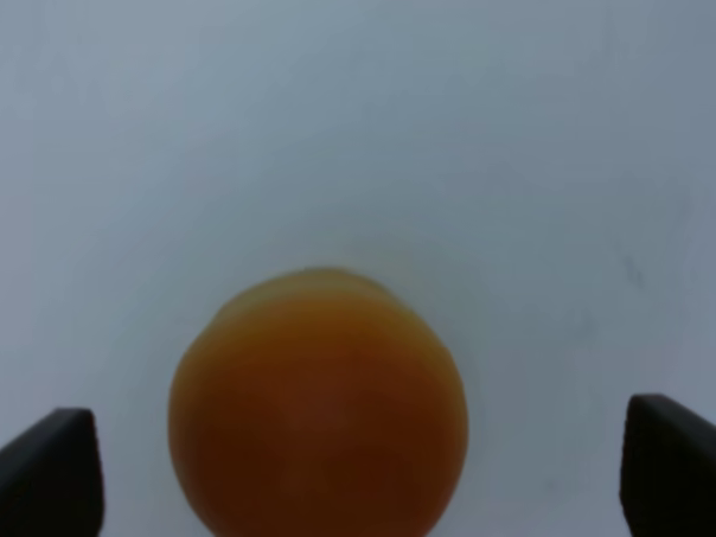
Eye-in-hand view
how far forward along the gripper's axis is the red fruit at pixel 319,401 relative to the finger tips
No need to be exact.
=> The red fruit at pixel 319,401: 0.01 meters.
